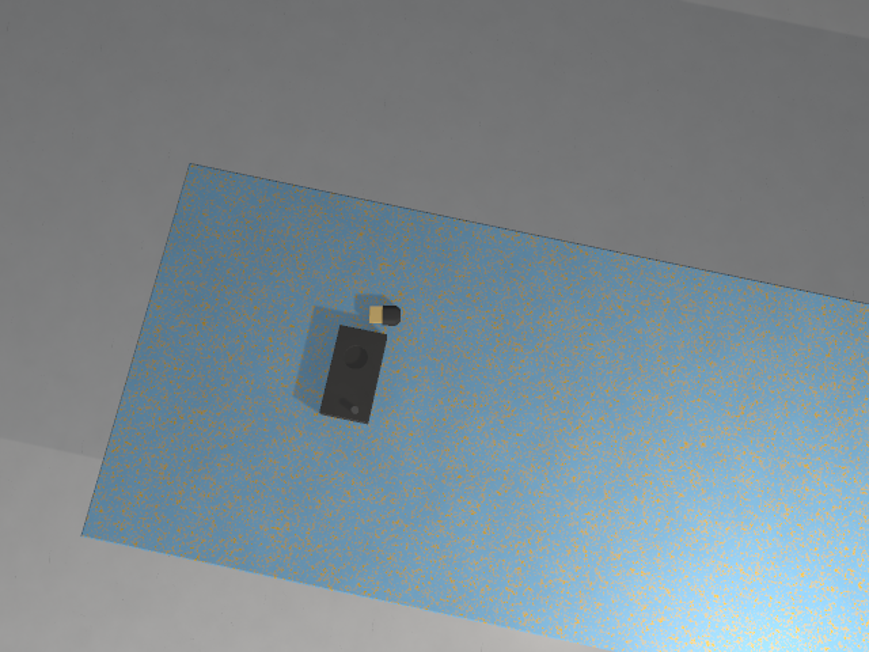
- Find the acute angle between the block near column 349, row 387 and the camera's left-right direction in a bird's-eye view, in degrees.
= 78
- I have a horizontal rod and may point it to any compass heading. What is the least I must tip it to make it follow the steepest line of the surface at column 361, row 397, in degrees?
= 0
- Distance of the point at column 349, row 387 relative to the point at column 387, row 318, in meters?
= 0.104
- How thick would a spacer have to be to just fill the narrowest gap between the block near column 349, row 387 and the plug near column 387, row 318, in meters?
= 0.013
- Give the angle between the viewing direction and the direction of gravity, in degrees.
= 12
